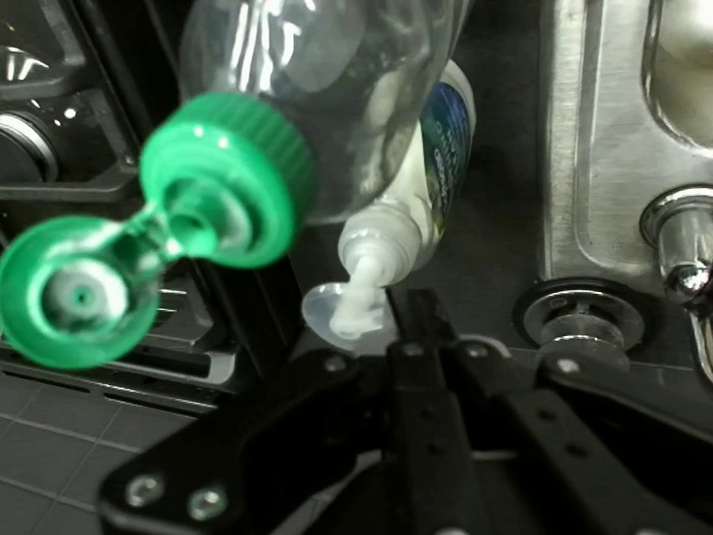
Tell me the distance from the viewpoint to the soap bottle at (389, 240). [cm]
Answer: 20.8 cm
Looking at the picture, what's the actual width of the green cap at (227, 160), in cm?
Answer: 2.8 cm
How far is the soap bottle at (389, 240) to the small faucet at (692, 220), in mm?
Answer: 177 mm
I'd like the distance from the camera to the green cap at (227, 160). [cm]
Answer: 8.5 cm
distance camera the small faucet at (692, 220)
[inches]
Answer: 10.9 in
